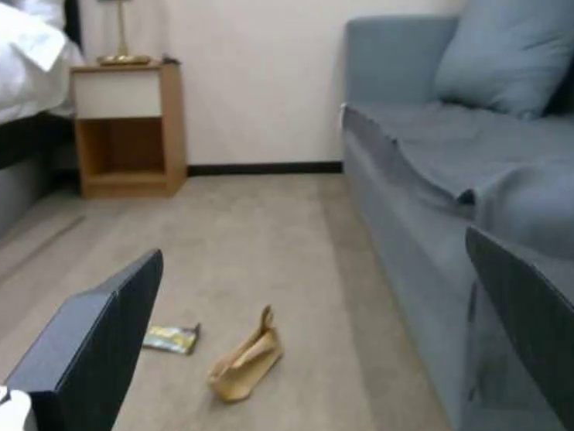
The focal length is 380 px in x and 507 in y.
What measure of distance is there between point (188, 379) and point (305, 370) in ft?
0.724

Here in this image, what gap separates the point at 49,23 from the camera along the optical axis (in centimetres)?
164.7

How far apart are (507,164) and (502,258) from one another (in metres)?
0.581

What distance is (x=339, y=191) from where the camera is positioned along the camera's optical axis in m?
1.726

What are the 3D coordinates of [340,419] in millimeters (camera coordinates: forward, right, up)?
(630, 88, -252)

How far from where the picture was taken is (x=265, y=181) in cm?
191.6

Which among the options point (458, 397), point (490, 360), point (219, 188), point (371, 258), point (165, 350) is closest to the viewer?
point (490, 360)

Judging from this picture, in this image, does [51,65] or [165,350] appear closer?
[165,350]

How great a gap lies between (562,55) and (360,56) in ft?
2.693

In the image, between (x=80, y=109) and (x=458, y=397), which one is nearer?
(x=458, y=397)

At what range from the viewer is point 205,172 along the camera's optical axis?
6.598 ft

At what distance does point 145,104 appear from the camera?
5.274 feet

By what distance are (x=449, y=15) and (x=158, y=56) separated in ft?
4.528

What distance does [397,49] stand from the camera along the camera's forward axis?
5.616ft

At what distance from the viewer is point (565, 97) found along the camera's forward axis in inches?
46.83

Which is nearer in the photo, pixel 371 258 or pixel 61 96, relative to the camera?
pixel 371 258

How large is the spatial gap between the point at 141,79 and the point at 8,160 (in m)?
0.531

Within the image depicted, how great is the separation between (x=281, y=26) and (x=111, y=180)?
3.185 feet

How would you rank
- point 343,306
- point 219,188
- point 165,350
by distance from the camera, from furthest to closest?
1. point 219,188
2. point 343,306
3. point 165,350

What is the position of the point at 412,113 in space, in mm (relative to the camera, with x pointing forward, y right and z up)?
(1210, 401, 245)

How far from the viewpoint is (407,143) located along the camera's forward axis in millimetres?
793

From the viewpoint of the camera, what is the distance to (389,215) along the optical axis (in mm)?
869

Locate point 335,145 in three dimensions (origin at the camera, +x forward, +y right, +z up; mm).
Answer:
(1985, 252, 276)
